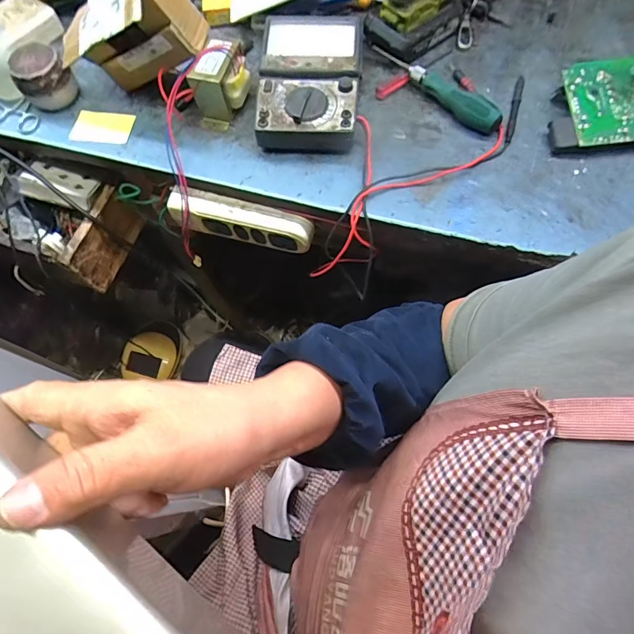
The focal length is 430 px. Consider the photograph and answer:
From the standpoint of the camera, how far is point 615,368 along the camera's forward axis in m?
0.212

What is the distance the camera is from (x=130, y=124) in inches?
19.95

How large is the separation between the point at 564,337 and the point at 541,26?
541mm

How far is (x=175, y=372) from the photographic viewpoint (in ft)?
3.607

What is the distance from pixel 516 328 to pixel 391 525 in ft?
0.499

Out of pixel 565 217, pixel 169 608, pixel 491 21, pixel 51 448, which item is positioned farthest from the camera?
pixel 491 21

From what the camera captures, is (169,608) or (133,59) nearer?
(169,608)

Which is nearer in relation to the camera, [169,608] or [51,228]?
[169,608]

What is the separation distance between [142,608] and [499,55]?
65.9 cm

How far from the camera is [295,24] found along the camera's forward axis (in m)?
0.510

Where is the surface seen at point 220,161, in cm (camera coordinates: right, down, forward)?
(-10.8, -17.5, 48.5)

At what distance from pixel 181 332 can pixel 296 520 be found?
751 mm

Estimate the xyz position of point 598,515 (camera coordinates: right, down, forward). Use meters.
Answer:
(0.123, 0.087, 0.190)

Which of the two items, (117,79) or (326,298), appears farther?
(326,298)

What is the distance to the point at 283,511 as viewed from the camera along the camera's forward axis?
1.661 ft

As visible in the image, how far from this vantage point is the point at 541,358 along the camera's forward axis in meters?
0.245

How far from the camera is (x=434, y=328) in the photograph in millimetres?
368

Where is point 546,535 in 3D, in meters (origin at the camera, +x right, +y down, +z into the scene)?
(0.109, 0.104, 0.205)

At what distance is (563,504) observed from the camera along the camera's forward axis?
204 millimetres

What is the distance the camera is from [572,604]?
180 mm

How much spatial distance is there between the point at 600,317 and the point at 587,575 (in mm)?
125

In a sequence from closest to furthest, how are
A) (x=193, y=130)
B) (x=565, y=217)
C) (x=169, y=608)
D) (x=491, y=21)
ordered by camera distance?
(x=169, y=608)
(x=565, y=217)
(x=193, y=130)
(x=491, y=21)
